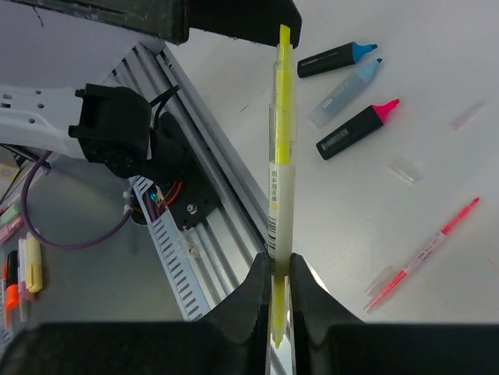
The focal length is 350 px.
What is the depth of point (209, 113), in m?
0.51
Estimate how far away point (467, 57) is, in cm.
34.7
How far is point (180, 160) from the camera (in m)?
0.46
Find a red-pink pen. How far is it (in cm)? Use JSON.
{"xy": [416, 262], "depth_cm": 31.8}
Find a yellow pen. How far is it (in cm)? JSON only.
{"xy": [283, 106], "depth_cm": 11.9}
